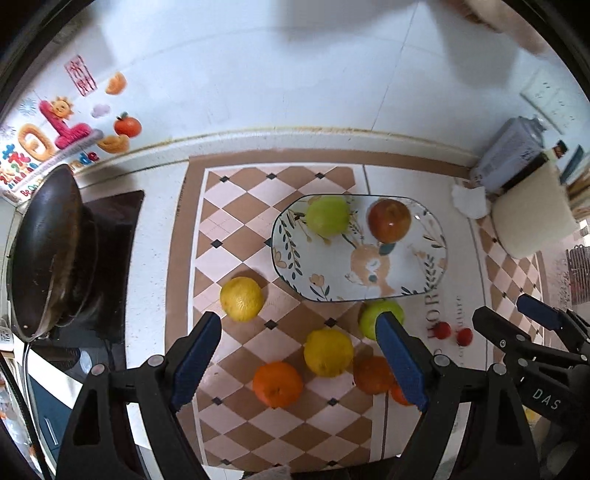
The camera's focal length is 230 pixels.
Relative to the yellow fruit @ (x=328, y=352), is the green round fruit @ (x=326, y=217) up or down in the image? Up.
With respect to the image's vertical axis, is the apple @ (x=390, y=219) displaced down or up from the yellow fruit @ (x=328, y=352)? Up.
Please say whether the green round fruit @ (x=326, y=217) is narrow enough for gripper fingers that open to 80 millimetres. Yes.
